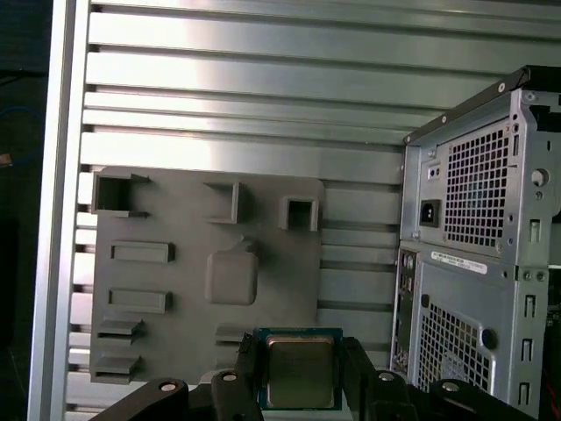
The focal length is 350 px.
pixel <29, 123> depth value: 1.178m
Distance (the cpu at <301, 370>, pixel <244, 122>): 0.255m
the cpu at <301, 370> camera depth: 0.146m
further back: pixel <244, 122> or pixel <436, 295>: pixel <244, 122>
